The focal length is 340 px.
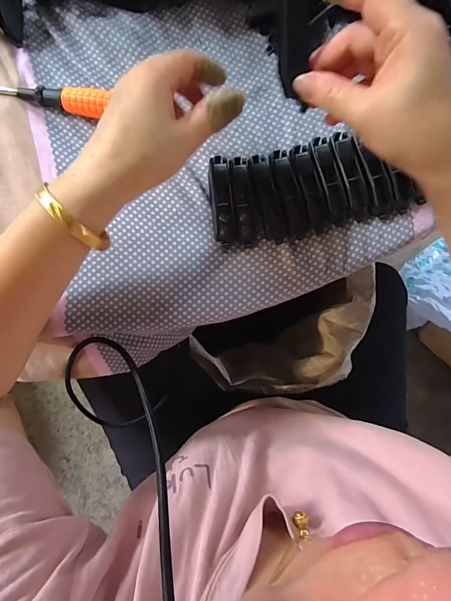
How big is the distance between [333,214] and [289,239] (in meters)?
0.045

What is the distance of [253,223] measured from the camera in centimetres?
30.0

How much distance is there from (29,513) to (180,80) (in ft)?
0.920

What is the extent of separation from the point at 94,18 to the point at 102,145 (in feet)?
0.677

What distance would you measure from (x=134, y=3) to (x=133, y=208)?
18.3 cm

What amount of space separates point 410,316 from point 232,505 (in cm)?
97.1

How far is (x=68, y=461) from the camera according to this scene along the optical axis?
107.6 centimetres

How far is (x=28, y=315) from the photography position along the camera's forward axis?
251 millimetres

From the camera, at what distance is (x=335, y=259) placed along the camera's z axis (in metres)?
0.299

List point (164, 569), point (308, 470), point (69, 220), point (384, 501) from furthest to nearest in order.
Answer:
1. point (308, 470)
2. point (384, 501)
3. point (69, 220)
4. point (164, 569)

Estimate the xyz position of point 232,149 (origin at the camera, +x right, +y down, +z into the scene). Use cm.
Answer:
(0.6, -13.5, 30.6)

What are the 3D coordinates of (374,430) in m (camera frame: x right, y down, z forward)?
(0.142, 0.124, 0.327)

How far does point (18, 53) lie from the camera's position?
0.308m

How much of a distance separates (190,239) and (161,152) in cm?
10.1

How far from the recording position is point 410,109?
19.2 centimetres

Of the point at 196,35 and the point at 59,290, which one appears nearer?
the point at 59,290

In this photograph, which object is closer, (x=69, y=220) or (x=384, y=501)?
(x=69, y=220)

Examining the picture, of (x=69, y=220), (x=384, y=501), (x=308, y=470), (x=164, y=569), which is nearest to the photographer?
(x=164, y=569)

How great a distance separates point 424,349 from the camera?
3.558ft

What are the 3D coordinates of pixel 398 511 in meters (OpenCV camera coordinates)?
(0.119, 0.145, 0.235)

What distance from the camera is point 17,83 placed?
1.000 feet

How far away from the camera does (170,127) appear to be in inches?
8.06

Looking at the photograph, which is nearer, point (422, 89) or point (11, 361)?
point (422, 89)
